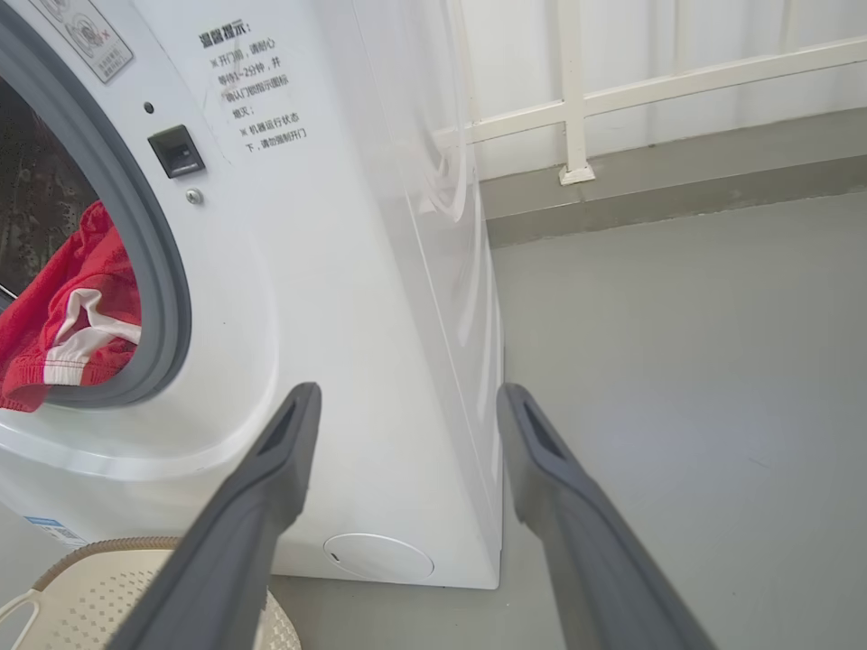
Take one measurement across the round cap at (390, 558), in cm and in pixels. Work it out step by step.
Real size ≈ 9.8 cm
Edge pixels: (325, 552), (432, 563)
Size in the image = √((432 - 325)² + (563 - 552)²) = 108 px
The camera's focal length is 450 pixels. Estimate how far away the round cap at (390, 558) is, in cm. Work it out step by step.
Distance = focal length · real size / size in the image = 450 · 9.8 / 108 = 40.8 cm
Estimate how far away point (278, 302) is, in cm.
22.6
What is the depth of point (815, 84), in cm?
76.0
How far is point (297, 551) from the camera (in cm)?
41.2
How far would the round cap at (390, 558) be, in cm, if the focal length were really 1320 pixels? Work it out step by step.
Distance = focal length · real size / size in the image = 1320 · 9.8 / 108 = 119.8 cm
